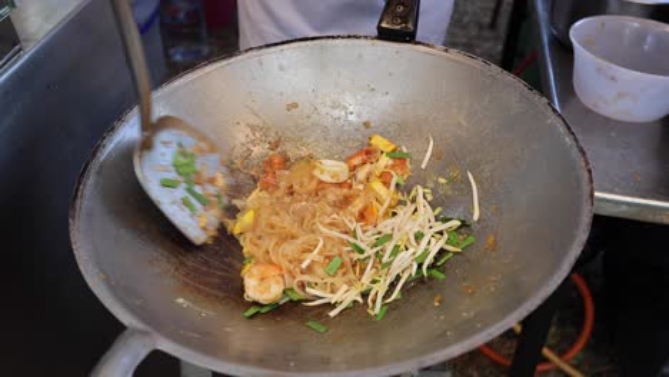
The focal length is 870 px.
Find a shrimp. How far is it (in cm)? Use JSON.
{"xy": [263, 283], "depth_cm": 74.2}
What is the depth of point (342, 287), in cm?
76.6
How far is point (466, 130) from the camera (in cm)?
82.3
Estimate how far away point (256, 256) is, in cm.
78.7
